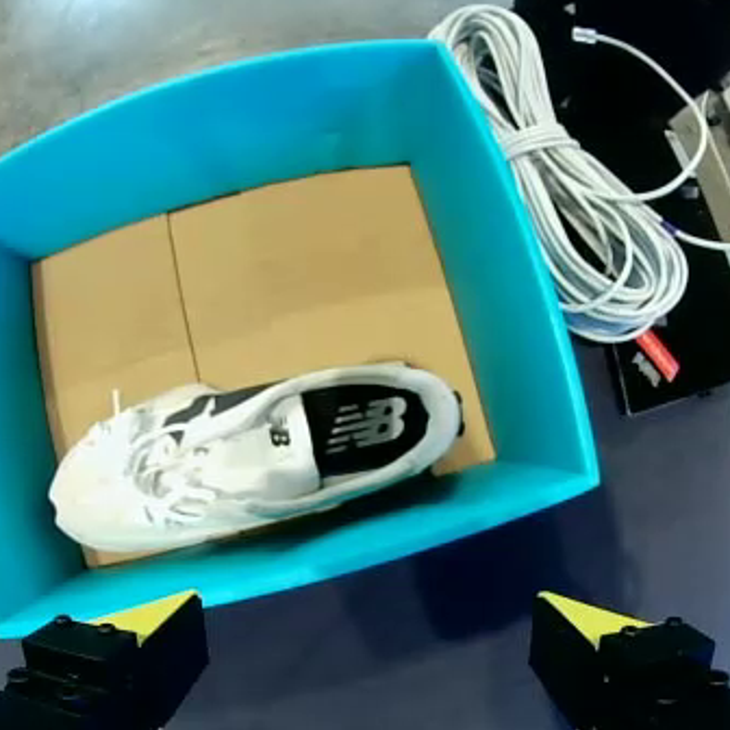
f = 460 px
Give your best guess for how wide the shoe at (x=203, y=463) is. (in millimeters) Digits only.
77
